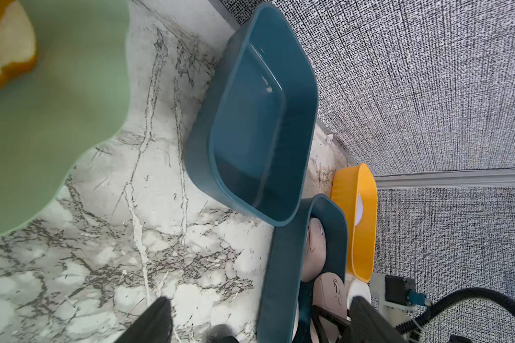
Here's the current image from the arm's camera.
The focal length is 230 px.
pointing line of jaws within 48 millimetres of the dark blue storage box at (248, 146)
yes
Measure the gap from the fingertips to the green plate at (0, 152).
roughly 167 millimetres
how far till the fingertips are even with the dark blue storage box at (248, 146)
roughly 249 millimetres
